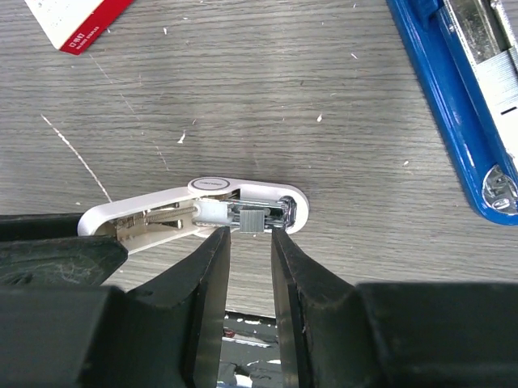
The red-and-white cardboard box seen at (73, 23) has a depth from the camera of 6.4 inches.
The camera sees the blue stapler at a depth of 4.6 inches.
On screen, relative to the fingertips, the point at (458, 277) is lower.
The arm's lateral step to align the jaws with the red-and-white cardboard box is 3.6 inches left.
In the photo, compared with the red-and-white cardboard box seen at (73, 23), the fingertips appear lower.
